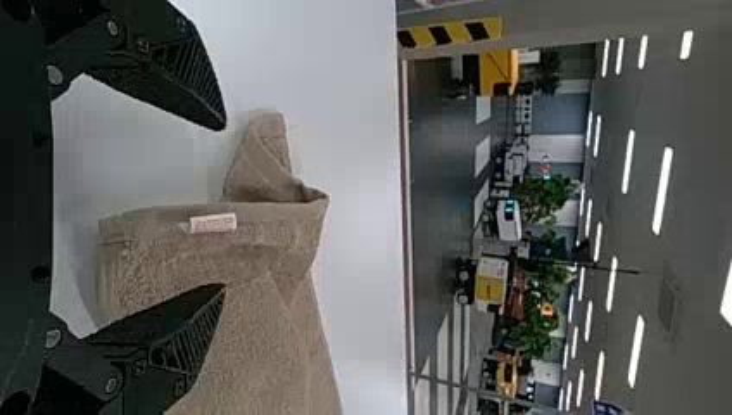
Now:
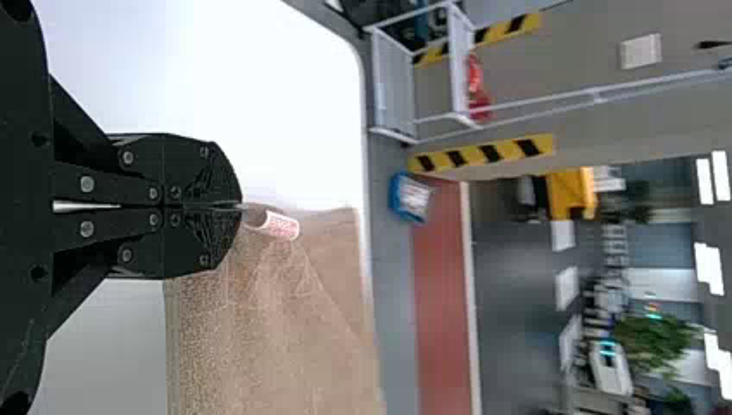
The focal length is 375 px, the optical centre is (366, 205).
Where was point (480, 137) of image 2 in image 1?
[432, 17]
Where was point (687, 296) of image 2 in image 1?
[574, 158]
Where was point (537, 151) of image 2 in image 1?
[486, 35]
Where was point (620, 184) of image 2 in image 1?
[537, 56]
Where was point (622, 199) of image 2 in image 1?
[535, 70]
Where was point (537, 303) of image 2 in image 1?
[459, 171]
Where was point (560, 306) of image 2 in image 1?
[476, 173]
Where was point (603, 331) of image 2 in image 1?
[506, 191]
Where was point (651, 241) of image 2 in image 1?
[553, 110]
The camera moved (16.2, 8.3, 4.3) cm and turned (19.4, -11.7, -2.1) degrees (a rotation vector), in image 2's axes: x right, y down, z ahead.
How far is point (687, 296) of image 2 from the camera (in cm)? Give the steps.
Match in image 1: (574, 158)
Lens distortion: small
Corrected for the turn = (574, 158) rotated by (-19.4, 11.7, 2.1) degrees = (694, 300)
Shift in x = 694 - 687 = 7 px, too small to triangulate
Depth ≈ 1187.2 cm
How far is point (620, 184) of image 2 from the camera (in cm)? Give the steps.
Match in image 1: (537, 56)
Lens distortion: small
Corrected for the turn = (537, 56) rotated by (-19.4, 11.7, 2.1) degrees = (627, 189)
Shift in x = 627 - 620 = 7 px, too small to triangulate
Depth ≈ 764.3 cm
